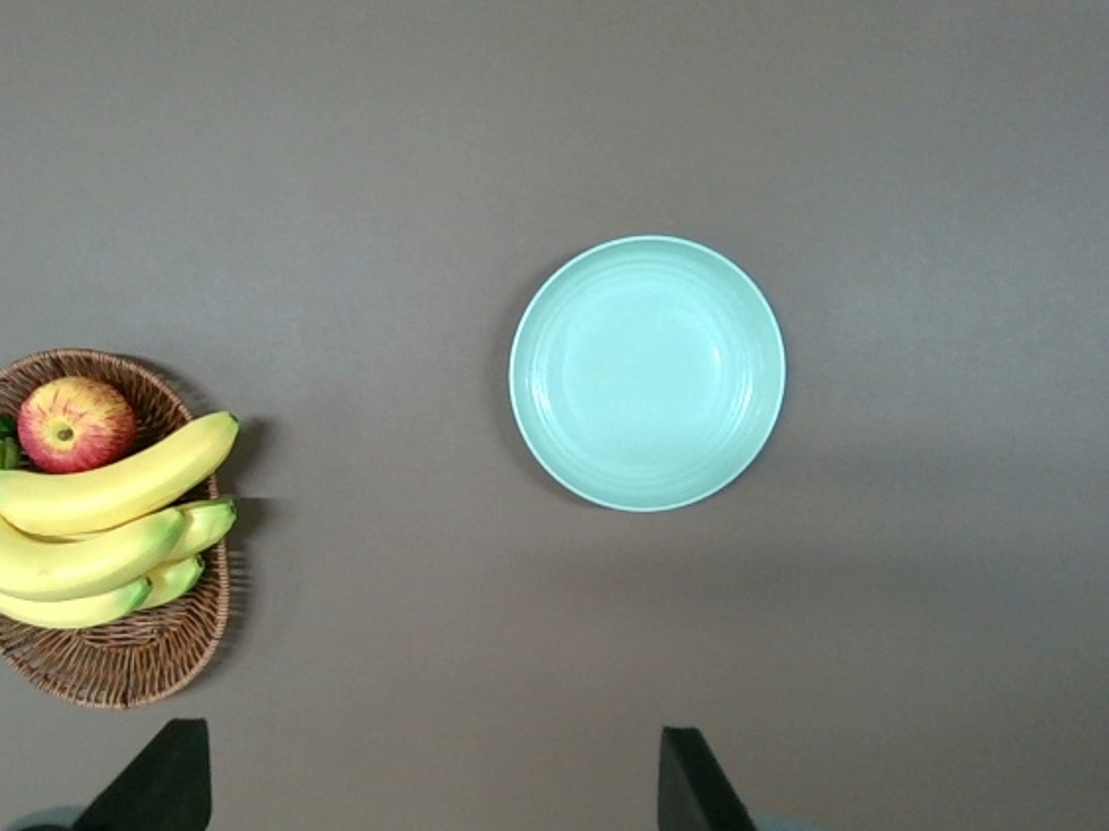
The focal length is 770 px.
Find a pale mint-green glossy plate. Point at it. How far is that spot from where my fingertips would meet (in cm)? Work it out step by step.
Where the fingertips would meet: pixel (437, 769), depth ≈ 16.4 cm
Pale mint-green glossy plate: pixel (647, 359), depth ≈ 57.1 cm
Ahead = object depth − fingertip depth = 57.1 − 16.4 = 40.7 cm
Right of the fingertips ≈ 13.2 cm
Down from the fingertips ≈ -15.3 cm
Total distance = √(ahead² + right² + down²) = √(40.7² + 13.2² + (-15.3)²) = 45.4 cm
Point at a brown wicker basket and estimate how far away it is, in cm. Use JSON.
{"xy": [134, 660], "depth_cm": 61.0}
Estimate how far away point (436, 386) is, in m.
0.584
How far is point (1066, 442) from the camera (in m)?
0.574
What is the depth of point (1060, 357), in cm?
56.6
